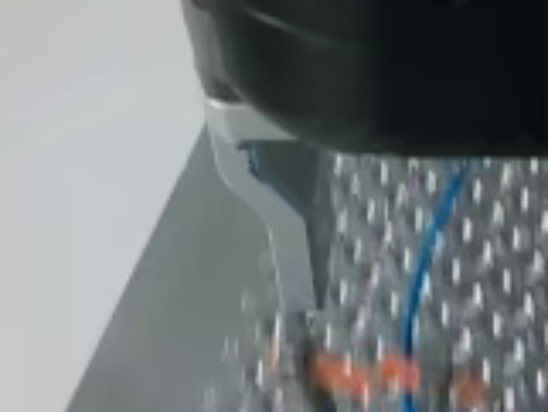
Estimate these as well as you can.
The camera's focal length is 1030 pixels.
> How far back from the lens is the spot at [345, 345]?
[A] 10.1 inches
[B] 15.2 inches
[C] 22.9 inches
B
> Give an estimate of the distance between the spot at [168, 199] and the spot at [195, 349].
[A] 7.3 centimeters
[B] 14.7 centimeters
A
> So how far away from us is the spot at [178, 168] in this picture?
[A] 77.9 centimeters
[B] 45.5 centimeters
B
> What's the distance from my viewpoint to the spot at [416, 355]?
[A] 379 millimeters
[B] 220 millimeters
A
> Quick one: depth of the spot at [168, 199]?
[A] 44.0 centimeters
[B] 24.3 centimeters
A
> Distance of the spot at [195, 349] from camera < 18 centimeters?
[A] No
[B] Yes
A
